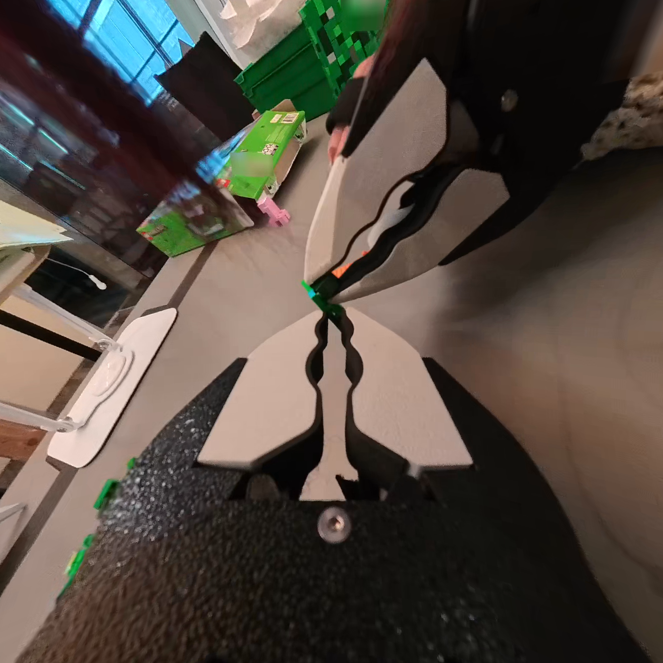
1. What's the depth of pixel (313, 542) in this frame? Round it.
Roughly 5 cm.
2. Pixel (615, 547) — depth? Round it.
Roughly 10 cm.
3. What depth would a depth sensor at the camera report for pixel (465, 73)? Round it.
Roughly 10 cm.
